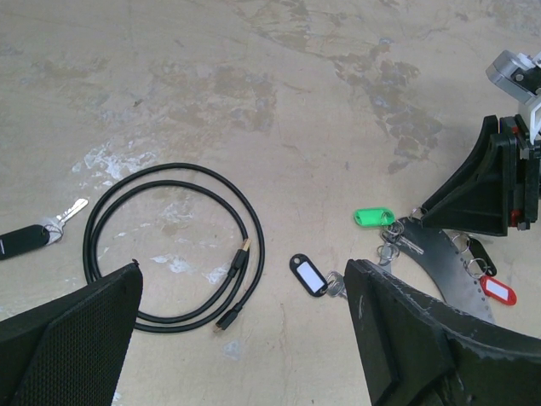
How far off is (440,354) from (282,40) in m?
0.452

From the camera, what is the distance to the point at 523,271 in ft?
1.437

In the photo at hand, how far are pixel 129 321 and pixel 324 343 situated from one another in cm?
26.8

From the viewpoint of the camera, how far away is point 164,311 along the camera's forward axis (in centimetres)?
32.8

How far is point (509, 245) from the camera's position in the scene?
445 millimetres

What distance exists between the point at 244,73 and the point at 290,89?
0.058 m

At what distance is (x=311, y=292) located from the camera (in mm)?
363

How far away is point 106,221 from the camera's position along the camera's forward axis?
34.0cm

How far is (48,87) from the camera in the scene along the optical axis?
368mm

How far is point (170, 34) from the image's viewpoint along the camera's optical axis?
0.422 meters

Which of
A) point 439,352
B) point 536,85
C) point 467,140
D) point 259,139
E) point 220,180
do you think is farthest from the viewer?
point 467,140

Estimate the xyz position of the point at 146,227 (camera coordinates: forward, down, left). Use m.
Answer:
(0.348, 0.023, 0.119)

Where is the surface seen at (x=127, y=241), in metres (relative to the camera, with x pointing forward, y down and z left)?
(0.339, 0.036, 0.133)

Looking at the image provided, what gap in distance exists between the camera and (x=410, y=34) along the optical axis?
1.701 ft

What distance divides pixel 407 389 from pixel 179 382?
0.897 feet

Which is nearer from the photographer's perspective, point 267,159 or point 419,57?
point 267,159

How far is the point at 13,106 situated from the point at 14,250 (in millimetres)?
145

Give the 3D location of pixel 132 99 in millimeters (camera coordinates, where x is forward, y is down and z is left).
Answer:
(386, -109, 146)

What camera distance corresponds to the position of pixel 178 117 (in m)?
0.392

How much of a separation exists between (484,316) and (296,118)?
0.306m

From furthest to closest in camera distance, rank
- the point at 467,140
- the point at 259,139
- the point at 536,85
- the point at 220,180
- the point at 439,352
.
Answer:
the point at 467,140 > the point at 259,139 > the point at 220,180 > the point at 536,85 > the point at 439,352

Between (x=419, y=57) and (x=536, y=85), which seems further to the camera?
(x=419, y=57)

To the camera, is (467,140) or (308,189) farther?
(467,140)
